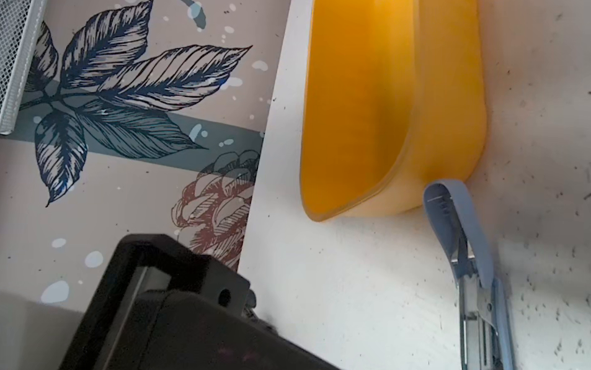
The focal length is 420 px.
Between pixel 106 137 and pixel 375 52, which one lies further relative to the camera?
pixel 106 137

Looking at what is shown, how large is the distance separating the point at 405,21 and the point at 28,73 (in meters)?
0.587

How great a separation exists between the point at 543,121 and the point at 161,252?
0.616 ft

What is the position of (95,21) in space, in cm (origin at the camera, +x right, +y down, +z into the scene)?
(-29.2, -23.9, 72.6)

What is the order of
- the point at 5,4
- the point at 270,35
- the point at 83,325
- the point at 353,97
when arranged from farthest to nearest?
1. the point at 270,35
2. the point at 5,4
3. the point at 353,97
4. the point at 83,325

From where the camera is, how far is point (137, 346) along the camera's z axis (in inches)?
5.16

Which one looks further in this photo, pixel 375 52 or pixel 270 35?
pixel 270 35

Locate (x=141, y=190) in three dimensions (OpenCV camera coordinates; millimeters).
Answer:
(-233, 4, 762)

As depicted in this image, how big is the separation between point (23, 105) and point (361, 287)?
589 millimetres

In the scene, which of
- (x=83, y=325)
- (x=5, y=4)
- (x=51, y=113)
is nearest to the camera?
(x=83, y=325)

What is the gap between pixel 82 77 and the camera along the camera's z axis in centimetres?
72.9

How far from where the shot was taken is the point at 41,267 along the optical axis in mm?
738

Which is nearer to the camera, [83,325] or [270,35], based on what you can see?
[83,325]

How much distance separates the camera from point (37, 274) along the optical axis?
0.737 metres

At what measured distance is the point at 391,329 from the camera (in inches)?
12.20

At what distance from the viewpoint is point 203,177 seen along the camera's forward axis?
0.784 metres

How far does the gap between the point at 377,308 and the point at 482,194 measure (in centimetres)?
13.6

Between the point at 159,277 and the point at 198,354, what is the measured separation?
37 mm

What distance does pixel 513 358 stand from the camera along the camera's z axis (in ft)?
0.661

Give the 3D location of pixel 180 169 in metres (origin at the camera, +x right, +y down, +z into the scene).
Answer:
(-0.179, -0.027, 0.775)

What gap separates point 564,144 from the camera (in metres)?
0.186

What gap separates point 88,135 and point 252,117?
0.242 metres

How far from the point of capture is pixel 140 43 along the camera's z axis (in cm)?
74.4
